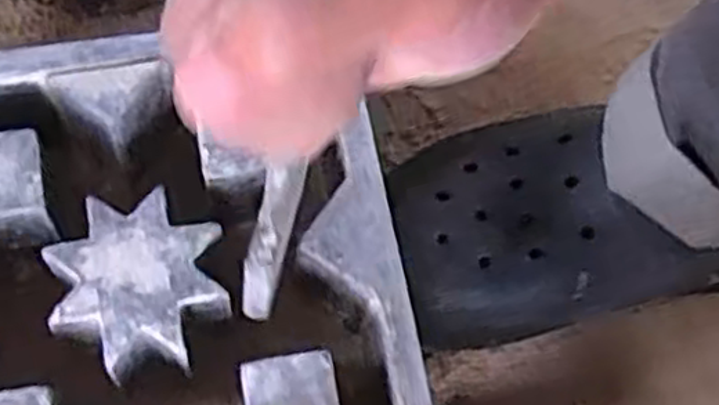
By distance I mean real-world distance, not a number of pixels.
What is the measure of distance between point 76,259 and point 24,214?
33 millimetres

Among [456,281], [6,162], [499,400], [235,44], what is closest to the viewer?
[235,44]

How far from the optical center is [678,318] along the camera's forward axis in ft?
1.81

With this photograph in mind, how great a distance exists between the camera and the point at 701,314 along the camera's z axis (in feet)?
1.82

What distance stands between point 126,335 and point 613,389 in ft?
0.93

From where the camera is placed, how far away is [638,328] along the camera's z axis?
0.55 metres

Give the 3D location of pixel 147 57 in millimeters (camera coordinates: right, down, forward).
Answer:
(-98, -67, 431)

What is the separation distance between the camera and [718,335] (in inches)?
21.71

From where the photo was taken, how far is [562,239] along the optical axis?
1.582 feet

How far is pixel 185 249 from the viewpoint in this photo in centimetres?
40.4

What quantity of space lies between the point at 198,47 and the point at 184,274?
223 mm

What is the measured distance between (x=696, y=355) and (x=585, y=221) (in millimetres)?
125

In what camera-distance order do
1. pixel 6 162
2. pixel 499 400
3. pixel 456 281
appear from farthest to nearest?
pixel 499 400
pixel 456 281
pixel 6 162

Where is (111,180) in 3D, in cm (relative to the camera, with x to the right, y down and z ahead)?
(-13.1, -1.2, 49.0)

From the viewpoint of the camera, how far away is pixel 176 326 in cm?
39.3

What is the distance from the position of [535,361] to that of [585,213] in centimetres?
9.8

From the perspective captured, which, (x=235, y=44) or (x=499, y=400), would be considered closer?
(x=235, y=44)

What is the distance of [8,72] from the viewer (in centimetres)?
42.2

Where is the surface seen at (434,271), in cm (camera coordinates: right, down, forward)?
(3.7, 3.5, 47.9)

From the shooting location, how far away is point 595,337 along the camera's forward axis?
0.54 m

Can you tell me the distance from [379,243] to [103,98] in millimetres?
141

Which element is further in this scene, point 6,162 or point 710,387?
point 710,387
